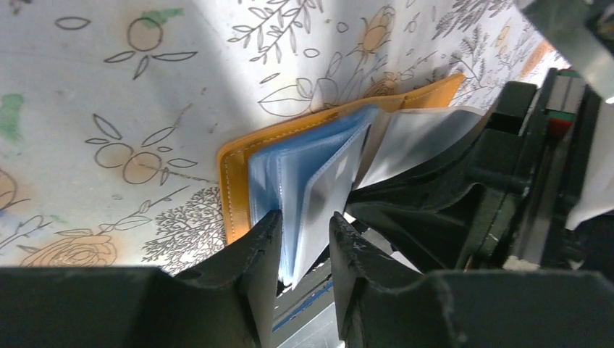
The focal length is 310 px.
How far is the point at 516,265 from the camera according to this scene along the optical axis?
0.276 feet

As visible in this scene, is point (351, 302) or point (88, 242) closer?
point (351, 302)

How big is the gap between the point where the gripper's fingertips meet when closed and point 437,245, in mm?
68

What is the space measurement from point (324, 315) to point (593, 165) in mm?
338

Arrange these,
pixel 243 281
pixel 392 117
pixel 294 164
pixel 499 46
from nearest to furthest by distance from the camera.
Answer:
pixel 243 281 → pixel 294 164 → pixel 392 117 → pixel 499 46

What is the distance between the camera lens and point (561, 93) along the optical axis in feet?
0.344

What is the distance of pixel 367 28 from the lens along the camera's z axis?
0.410 feet

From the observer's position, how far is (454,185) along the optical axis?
0.110 metres

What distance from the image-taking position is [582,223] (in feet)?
0.304

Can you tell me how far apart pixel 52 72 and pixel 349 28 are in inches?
3.72

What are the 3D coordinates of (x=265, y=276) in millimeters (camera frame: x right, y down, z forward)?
(-13, 29, 91)

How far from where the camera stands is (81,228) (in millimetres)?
99

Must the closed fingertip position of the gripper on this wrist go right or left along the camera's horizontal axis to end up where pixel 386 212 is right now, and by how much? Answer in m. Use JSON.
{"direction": "right", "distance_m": 0.045}

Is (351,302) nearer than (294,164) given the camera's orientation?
Yes

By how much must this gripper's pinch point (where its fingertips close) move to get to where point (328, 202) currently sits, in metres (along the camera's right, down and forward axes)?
(0.013, -0.006, 0.014)

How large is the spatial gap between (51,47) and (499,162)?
0.393ft

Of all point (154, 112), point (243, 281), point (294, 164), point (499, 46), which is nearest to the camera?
point (243, 281)

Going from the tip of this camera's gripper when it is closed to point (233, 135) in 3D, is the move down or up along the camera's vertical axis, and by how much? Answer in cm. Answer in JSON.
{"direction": "up", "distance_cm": 3.4}

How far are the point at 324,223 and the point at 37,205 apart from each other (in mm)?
122

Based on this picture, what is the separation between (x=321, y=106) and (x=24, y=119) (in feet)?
0.323

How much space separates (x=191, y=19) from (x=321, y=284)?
0.264 meters

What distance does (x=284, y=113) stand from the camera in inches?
4.93

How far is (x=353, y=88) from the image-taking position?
0.143 m

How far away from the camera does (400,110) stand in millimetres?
171

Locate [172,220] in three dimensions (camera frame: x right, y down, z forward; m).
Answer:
(-0.054, 0.017, 0.123)

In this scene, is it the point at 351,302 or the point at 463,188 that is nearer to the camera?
the point at 351,302

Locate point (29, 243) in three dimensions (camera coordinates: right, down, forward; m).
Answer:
(-0.083, 0.020, 0.092)
